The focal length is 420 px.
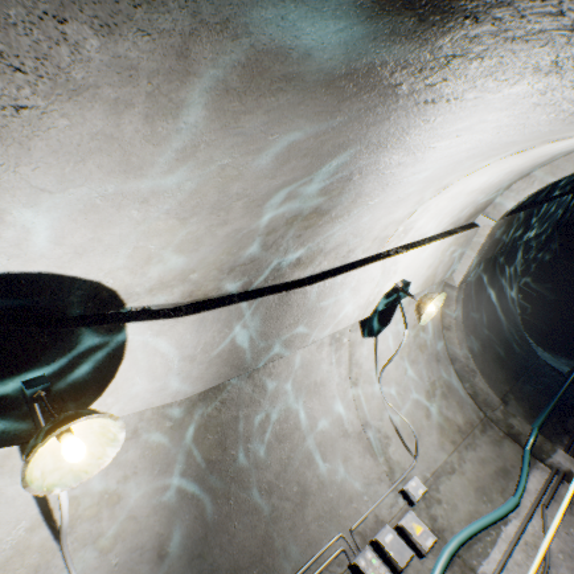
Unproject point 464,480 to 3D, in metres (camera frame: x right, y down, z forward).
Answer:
(2.36, 2.61, 5.66)

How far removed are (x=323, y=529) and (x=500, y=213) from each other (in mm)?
4682

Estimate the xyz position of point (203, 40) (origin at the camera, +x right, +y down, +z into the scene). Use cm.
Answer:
(-20, -56, 102)

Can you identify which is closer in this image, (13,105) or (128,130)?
(13,105)

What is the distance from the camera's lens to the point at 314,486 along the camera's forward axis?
4494 millimetres

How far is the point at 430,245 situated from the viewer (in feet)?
17.2

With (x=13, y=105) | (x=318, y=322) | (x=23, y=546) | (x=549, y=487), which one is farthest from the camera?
(x=549, y=487)

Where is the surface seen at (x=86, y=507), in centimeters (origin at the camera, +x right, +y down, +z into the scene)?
(-139, 153, 272)

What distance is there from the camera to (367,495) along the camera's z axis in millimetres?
4849

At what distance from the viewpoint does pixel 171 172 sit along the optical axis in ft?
5.20

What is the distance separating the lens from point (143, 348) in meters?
2.53

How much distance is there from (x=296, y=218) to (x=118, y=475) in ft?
7.33

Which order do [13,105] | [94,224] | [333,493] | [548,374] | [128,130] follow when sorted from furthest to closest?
[548,374] → [333,493] → [94,224] → [128,130] → [13,105]

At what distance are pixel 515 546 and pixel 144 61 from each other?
246 inches

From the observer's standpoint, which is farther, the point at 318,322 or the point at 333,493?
the point at 333,493

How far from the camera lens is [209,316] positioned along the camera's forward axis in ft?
9.35

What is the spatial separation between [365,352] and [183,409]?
2805 millimetres

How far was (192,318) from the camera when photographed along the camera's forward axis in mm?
2724

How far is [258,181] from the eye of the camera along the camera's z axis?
6.37 feet

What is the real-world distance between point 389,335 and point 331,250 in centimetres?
258

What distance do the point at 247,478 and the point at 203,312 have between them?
2061 millimetres

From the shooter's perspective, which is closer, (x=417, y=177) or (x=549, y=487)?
(x=417, y=177)

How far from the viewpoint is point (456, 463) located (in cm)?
584
